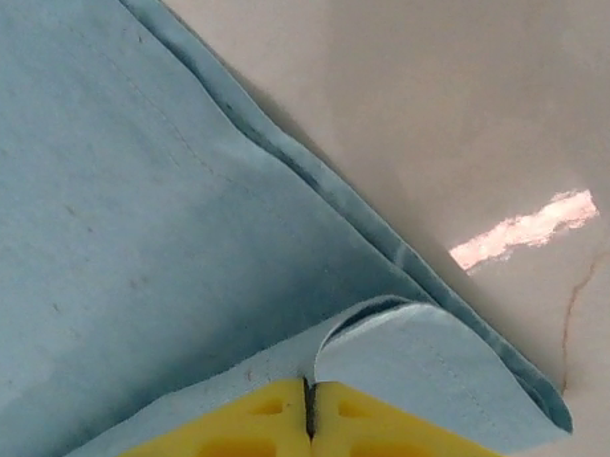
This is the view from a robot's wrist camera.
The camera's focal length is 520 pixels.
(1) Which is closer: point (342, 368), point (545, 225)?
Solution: Comparing point (342, 368) and point (545, 225), the smaller distance from the camera belongs to point (545, 225).
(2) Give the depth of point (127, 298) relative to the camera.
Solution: Along the camera's viewing axis, point (127, 298) is 6.6 in out.
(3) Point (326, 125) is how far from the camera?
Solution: Along the camera's viewing axis, point (326, 125) is 4.7 in out.
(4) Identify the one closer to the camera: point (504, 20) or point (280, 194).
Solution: Comparing point (504, 20) and point (280, 194), the smaller distance from the camera belongs to point (504, 20).
